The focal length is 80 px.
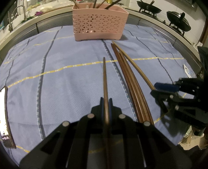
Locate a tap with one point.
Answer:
(9, 22)

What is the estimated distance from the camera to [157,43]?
30.4cm

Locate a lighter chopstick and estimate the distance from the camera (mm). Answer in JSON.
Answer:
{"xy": [136, 67], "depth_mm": 179}

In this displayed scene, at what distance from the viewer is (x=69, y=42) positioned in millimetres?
201

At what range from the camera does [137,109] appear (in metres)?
0.126

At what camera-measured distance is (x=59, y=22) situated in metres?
0.404

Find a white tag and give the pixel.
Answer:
(186,69)

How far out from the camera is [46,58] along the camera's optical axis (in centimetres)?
15.4

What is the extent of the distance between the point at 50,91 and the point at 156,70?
0.822 feet

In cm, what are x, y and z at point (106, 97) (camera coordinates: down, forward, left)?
(2.3, 12.1, -0.2)

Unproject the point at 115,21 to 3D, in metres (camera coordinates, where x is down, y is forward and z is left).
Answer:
(-0.176, 0.182, -0.029)

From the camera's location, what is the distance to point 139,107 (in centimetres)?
12.7

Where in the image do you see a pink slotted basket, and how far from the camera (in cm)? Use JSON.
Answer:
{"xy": [100, 26], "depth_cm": 18.7}

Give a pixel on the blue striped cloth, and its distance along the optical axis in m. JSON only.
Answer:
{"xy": [65, 78], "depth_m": 0.135}

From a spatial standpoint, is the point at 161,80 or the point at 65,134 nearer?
the point at 65,134

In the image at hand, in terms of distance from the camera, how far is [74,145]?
4.1cm

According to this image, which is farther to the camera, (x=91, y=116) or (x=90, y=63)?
(x=90, y=63)

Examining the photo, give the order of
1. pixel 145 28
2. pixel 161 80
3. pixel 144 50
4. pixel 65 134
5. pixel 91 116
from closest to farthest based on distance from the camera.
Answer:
pixel 65 134 → pixel 91 116 → pixel 161 80 → pixel 144 50 → pixel 145 28

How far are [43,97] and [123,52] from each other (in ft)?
0.681

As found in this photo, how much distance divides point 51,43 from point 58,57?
0.319 feet

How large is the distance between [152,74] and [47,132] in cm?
24.8

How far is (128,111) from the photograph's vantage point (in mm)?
123
